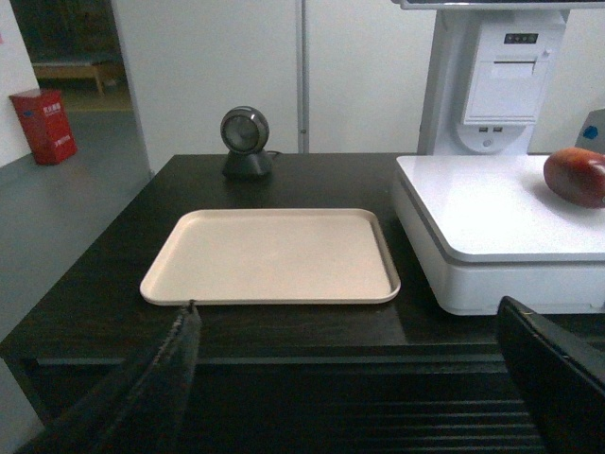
> Looking at this photo, would you say the surface at (x=465, y=257) is nearer to the camera than the surface at (x=423, y=254)? (Y/N)
Y.
> Say the depth of the surface at (x=378, y=411). (Unit: inches)
16
> Guess how far the surface at (x=278, y=303) is from the lens. (Unit: inches)
17
> Is the surface at (x=363, y=387) more distant from the camera than 24 in? (Y/N)
N.
> How far does the camera sit from the surface at (x=493, y=293), in inches?
15
> What's the camera depth reading for the surface at (x=391, y=303), in inches?
17
> In the actual world, the surface at (x=278, y=303) is how far from the surface at (x=378, y=411), in inches?
6
> how far is it the surface at (x=363, y=387) to the surface at (x=465, y=257)
(Unit: inches)
7
